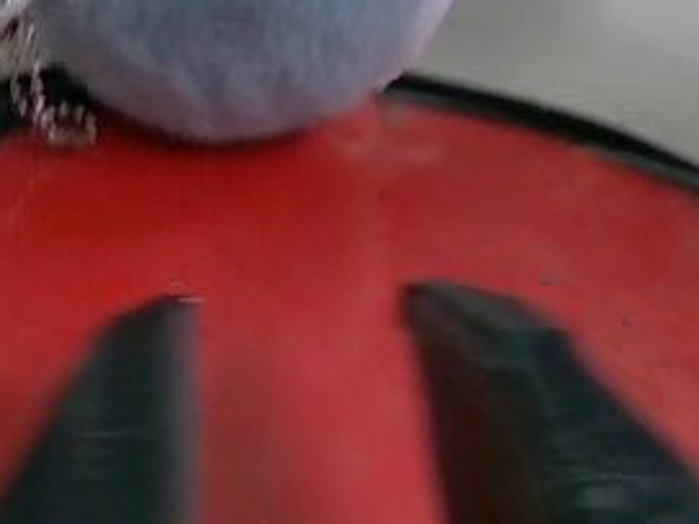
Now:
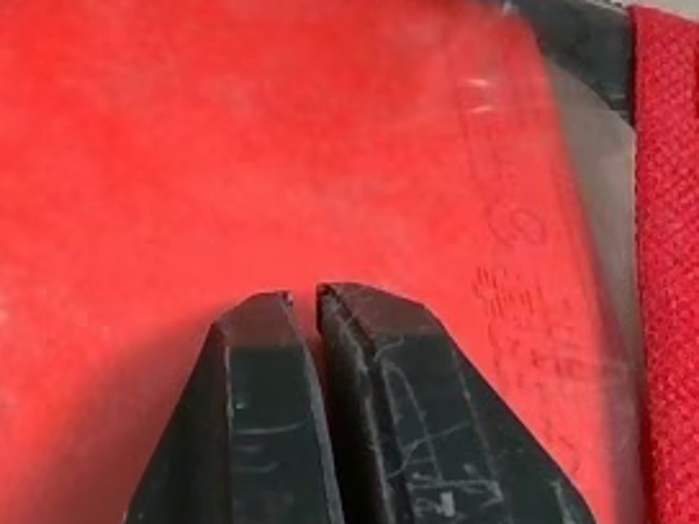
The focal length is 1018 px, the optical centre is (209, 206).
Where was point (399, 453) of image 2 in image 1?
on the gripper
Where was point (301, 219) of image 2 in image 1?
hidden
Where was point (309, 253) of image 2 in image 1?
hidden
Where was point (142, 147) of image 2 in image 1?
hidden
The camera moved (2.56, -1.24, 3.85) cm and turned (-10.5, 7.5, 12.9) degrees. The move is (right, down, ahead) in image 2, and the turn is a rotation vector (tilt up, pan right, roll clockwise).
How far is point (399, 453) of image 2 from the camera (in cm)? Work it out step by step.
Same point in image 1: it moves with the camera, so can't triangulate
Estimated depth ≈ 6.8 cm
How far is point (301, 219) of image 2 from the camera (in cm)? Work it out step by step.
Same point in image 1: hidden, so can't triangulate
Estimated depth ≈ 11.8 cm
